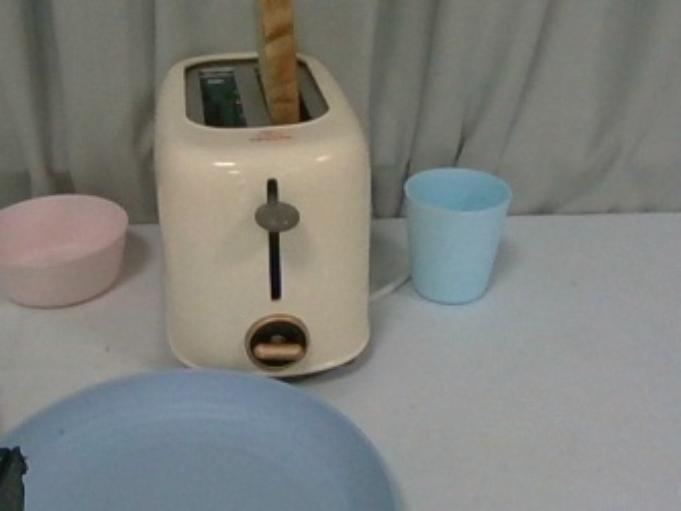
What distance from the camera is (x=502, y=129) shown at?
2.258 feet

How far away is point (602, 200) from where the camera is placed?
2.473ft

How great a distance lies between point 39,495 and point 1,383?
124 millimetres

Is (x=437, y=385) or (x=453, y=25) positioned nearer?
(x=437, y=385)

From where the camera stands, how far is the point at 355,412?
1.698ft

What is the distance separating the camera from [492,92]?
674mm

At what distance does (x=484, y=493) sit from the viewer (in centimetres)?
46.0

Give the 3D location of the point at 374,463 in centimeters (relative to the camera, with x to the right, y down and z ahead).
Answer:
(1.8, 11.4, 44.6)

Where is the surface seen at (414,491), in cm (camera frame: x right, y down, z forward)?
(4.1, 13.3, 45.9)

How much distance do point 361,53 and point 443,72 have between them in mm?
70

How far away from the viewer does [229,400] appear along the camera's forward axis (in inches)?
19.71

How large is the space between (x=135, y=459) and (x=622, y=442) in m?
0.291

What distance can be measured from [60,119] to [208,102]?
180mm

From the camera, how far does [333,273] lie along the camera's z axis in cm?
50.3

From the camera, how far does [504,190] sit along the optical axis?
0.633 m

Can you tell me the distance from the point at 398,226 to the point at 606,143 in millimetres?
189

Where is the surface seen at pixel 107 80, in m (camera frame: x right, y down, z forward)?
(-0.187, -0.140, 0.636)

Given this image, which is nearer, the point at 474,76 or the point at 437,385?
the point at 437,385

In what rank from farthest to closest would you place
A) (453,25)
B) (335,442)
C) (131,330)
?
(453,25), (131,330), (335,442)

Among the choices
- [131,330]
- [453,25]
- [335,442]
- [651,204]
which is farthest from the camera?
[651,204]

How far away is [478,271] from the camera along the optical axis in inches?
24.46

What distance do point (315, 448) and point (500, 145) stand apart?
339 millimetres
